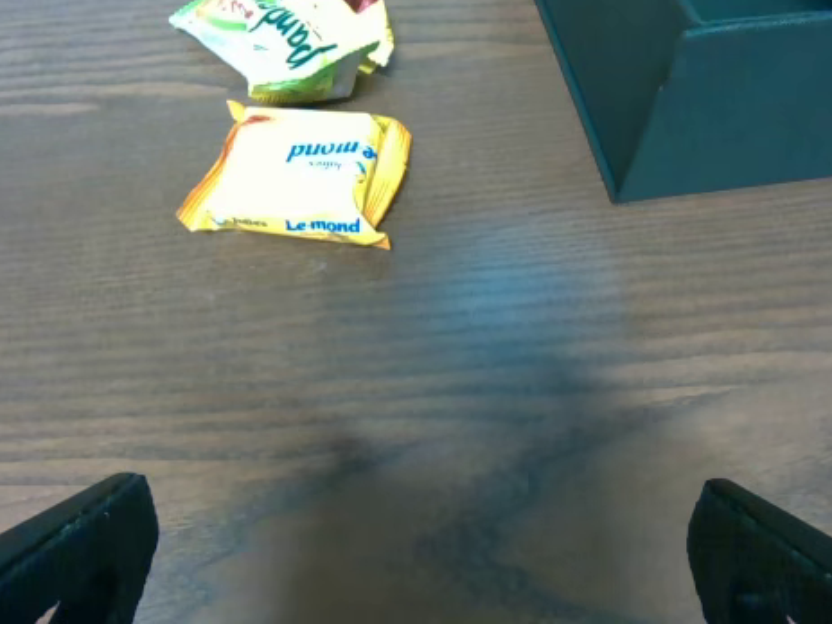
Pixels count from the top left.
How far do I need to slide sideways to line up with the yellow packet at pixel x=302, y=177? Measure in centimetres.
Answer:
4 cm left
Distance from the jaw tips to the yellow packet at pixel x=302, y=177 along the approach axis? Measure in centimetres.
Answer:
14 cm
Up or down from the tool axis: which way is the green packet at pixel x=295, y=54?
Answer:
up
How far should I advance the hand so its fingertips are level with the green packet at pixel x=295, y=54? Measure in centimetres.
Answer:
19 cm
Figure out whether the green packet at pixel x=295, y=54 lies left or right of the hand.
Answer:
left
